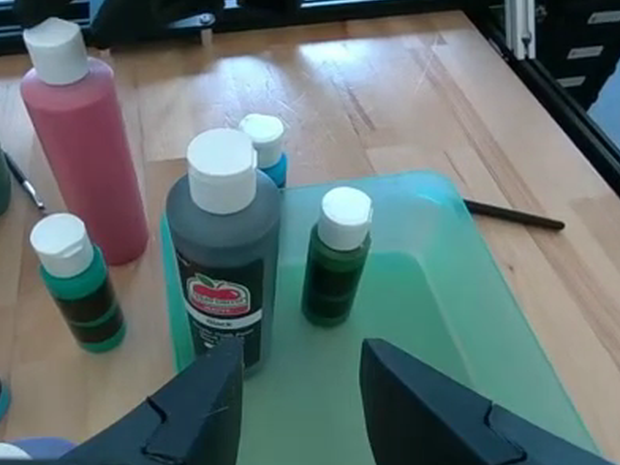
**Question:** Which way should a wrist camera swing, left or right, to re-center its view from the tall grey bottle at (225, 196) to the small dark green bottle at (340, 231)?
**Answer:** Right

**Question:** If the photo were rotated 180 degrees, which side of the tall grey bottle at (225, 196) would the small dark green bottle at (340, 231) be on, left or right?
**Answer:** Left

